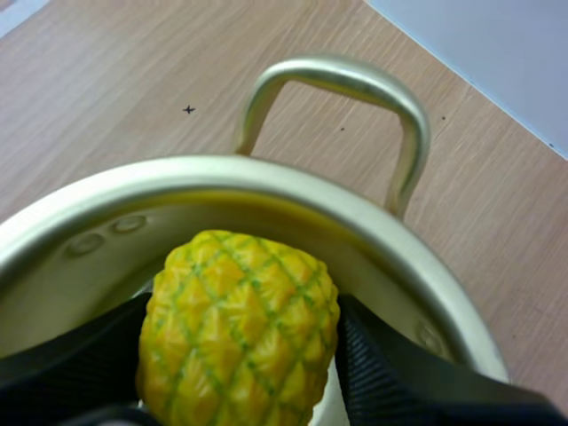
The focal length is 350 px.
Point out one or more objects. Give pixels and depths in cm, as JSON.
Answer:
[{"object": "loop handle", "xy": [356, 95], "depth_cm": 8.8}, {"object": "pineapple", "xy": [238, 324], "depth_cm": 8.1}]

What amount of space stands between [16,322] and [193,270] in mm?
60

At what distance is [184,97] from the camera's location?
17.9 cm

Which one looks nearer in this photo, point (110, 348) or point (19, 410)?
point (19, 410)

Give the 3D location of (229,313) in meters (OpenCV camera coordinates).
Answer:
(-0.014, 0.023, 0.082)

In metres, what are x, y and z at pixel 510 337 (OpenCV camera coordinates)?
(0.107, 0.058, 0.163)

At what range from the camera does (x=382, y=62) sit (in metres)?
0.190

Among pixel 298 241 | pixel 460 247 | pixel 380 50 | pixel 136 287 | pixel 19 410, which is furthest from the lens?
pixel 380 50

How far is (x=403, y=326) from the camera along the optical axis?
0.113 m

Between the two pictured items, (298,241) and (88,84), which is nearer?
(298,241)

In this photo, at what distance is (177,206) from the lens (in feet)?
0.340

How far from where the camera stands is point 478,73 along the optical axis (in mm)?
191

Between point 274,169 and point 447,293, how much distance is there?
58mm

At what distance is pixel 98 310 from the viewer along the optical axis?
0.132 meters

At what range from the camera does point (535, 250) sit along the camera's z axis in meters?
0.173

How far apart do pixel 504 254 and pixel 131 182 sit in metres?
0.173

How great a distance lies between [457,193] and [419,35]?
0.093 m

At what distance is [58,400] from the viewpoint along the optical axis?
7.0 cm
